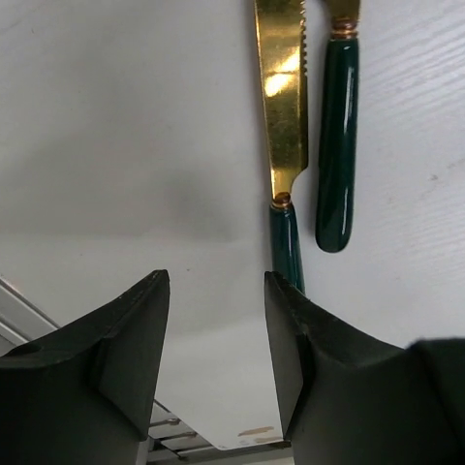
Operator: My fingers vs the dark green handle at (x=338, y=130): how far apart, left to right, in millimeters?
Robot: 42 mm to the right
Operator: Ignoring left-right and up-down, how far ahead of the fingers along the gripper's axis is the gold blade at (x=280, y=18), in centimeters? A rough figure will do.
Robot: About 4 cm
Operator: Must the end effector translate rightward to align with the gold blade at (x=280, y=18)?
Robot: Yes
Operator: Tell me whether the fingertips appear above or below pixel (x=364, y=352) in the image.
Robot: Above
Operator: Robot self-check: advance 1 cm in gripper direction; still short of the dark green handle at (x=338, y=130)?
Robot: Yes
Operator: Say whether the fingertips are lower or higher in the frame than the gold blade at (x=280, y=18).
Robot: Lower
